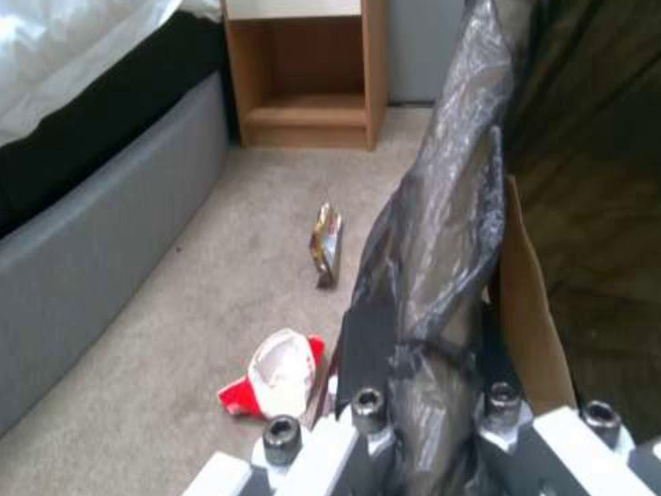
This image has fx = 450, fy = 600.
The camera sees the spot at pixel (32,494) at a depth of 0.596m.
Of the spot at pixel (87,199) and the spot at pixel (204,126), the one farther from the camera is the spot at pixel (204,126).
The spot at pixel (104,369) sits 0.751m from the camera.
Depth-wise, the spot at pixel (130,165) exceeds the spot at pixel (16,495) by 0.259m.
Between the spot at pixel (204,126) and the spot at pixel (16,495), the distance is 0.694m.
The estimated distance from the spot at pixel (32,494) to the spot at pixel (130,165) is 0.433m.
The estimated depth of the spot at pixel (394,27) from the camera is 1.472m.
